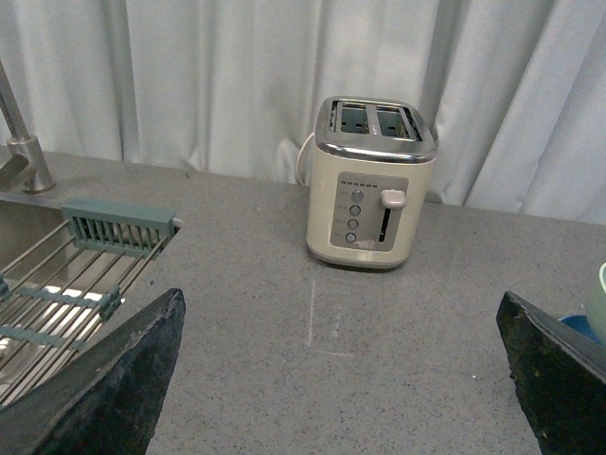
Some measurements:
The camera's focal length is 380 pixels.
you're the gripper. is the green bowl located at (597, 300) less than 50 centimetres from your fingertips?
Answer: Yes.
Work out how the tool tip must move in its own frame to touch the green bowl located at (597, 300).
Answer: Right: 25.7 centimetres, down: 15.6 centimetres and forward: 18.4 centimetres.
